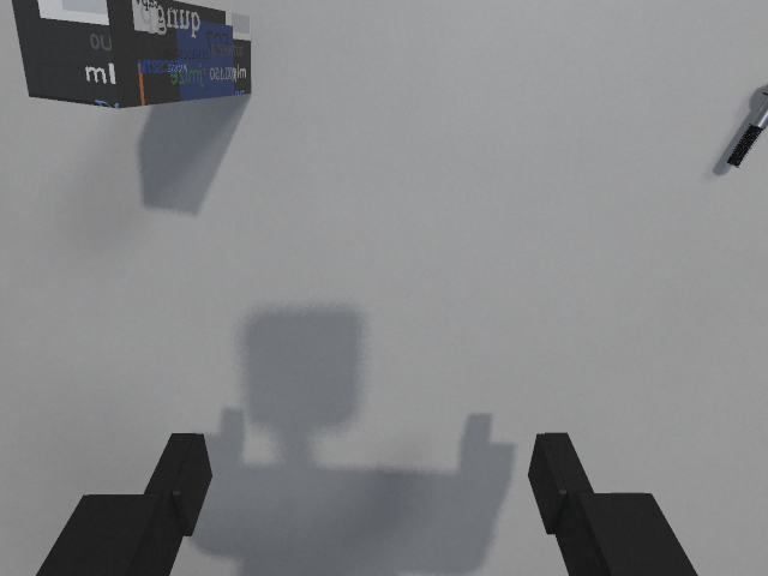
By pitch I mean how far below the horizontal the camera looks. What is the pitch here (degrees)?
64
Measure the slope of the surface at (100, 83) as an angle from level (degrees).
0
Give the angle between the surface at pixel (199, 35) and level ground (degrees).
90
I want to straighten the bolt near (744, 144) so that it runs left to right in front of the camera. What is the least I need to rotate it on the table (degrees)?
71
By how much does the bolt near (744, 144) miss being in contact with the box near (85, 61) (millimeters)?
131
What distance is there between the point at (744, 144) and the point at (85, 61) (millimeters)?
149
